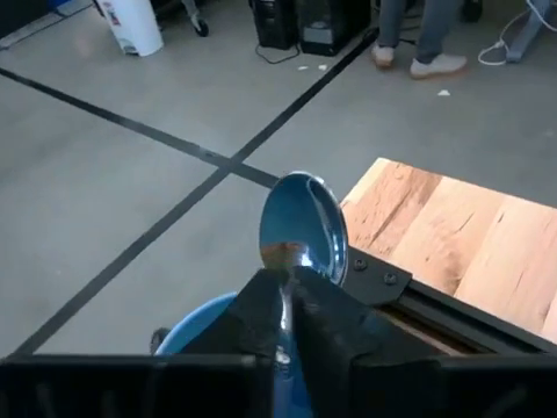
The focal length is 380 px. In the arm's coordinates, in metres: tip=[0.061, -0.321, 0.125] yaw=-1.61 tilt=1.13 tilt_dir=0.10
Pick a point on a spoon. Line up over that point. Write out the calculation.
Spoon: pixel (305, 237)
Going straight down, the gripper lands at: (341, 410)
Offset right in the image ≈ 0.005 m (as if seen from straight overhead; perspective puts the point's pixel left of the landing spot)
Offset up in the image ≈ 0.016 m
Image right, in the arm's axes = (cos(yaw), sin(yaw)) = (cos(-1.61), sin(-1.61)) = (-0.039, -0.999)
Image up, in the arm's axes = (-sin(yaw), cos(yaw)) = (0.999, -0.039)
Move = offset right × image right + offset up × image up = 0.005 × (-0.039, -0.999) + 0.016 × (0.999, -0.039) = (0.016, -0.006) m
New position = tip + move = (0.061, -0.321) + (0.016, -0.006) = (0.077, -0.327) m
Length of the move = √(0.016² + (-0.006)²) = 0.017 m
Lined up to begin with (within 0.02 m)? 0.017 < 0.02, so yes
